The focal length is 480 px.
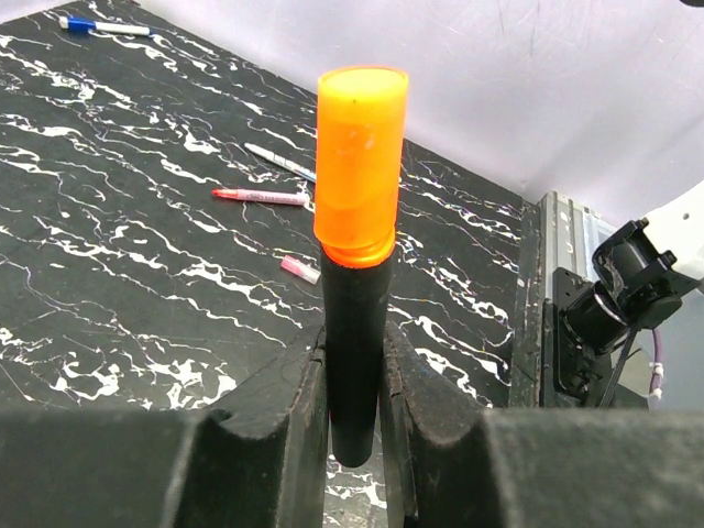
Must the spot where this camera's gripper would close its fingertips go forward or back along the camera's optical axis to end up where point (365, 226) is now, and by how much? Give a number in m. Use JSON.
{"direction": "back", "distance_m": 0.056}

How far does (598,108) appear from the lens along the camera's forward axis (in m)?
0.66

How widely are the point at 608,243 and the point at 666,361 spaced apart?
21.0cm

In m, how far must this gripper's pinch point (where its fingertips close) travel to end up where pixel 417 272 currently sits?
0.39

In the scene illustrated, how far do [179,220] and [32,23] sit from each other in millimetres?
372

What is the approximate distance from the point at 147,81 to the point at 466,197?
446 mm

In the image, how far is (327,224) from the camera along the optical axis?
0.311 feet

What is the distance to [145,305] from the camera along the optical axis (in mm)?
392

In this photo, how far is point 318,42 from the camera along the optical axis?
718 millimetres

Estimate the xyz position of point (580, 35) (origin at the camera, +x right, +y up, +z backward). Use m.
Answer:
(0.299, 0.298, -0.613)

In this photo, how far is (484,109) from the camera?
708 mm

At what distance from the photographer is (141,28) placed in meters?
0.67

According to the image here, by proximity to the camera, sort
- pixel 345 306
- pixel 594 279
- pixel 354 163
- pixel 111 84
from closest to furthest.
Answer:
pixel 354 163 → pixel 345 306 → pixel 111 84 → pixel 594 279

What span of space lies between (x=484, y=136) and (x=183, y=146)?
44.5 cm

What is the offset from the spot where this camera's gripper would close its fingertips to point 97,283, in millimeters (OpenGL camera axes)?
(-208, 3, -241)

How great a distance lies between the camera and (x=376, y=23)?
677 millimetres

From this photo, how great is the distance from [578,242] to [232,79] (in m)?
0.55

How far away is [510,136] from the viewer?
2.371 ft

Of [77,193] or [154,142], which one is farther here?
[154,142]

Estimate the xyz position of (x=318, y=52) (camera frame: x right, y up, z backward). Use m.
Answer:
(-0.051, 0.323, -0.727)

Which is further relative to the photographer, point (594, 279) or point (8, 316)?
point (594, 279)

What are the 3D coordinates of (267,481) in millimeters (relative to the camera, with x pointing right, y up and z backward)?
(-8, -20, -44)

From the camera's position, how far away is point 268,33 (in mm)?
732

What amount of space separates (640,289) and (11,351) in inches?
21.04

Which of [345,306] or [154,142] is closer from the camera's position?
[345,306]

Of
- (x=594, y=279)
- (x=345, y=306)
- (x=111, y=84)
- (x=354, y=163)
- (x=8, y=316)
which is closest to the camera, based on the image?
(x=354, y=163)

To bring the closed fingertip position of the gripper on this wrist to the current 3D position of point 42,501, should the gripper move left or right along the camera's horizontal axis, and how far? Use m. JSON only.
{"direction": "left", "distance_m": 0.021}
